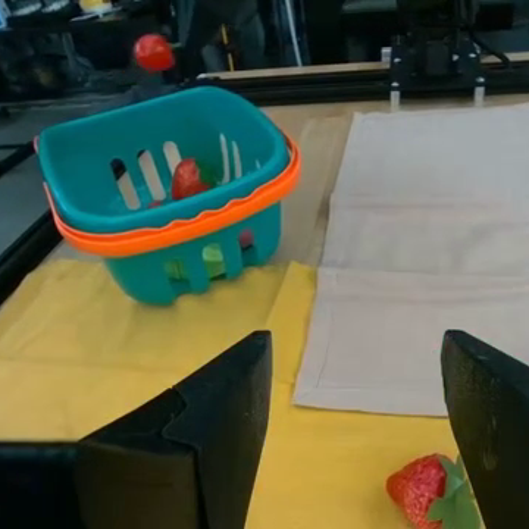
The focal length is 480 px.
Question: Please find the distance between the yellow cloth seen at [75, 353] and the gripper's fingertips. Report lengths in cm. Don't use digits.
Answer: twenty-eight centimetres

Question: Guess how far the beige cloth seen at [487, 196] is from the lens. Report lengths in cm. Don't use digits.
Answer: forty-three centimetres

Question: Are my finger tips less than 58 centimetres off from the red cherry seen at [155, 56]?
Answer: yep

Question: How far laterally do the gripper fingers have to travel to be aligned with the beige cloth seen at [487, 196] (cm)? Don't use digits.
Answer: right by fourteen centimetres

